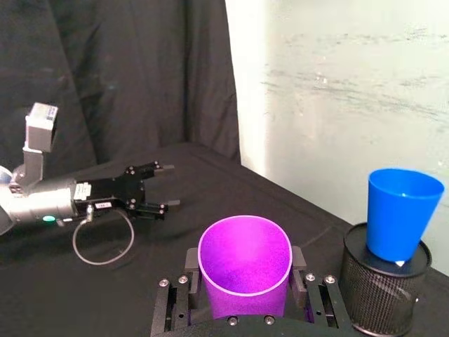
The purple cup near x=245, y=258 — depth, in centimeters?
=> Maybe 17.7 centimeters.
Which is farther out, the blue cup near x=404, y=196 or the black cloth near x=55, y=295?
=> The black cloth is farther.
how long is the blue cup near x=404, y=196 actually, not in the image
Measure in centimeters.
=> 9.3 centimeters.
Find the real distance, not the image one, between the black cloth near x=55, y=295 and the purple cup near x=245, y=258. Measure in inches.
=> Approximately 14.0 inches.
